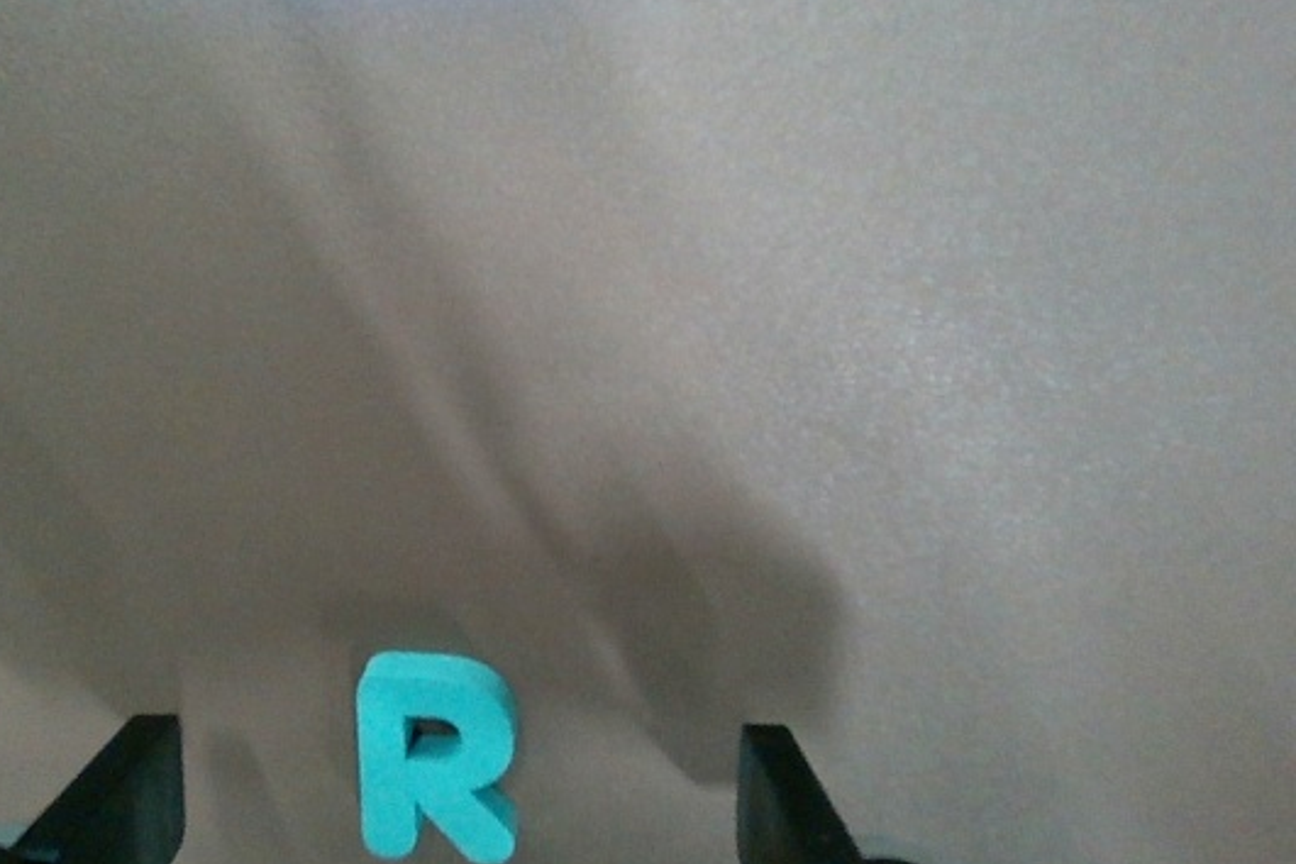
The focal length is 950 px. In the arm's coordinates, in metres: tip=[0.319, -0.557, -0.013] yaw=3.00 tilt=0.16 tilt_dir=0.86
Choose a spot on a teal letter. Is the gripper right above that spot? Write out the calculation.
Teal letter: at (421, 774)
Going straight down, the gripper lands at: (463, 770)
Offset right in the picture ≈ -0.004 m
Offset up in the picture ≈ 0.009 m
Picture right, in the arm's axes = (cos(yaw), sin(yaw)) = (cos(3.00), sin(3.00)) = (-0.990, 0.141)
Picture up, in the arm's axes = (-sin(yaw), cos(yaw)) = (-0.141, -0.990)
Move = offset right · picture right + offset up · picture up = -0.004 · (-0.990, 0.141) + 0.009 · (-0.141, -0.990) = (0.003, -0.009) m
Goal = tip + move = (0.319, -0.557) + (0.003, -0.009) = (0.322, -0.566) m
Length of the move = √(0.003² + (-0.009)²) = 0.009 m
Lined up (within 0.02 m)? 0.009 < 0.02, so yes
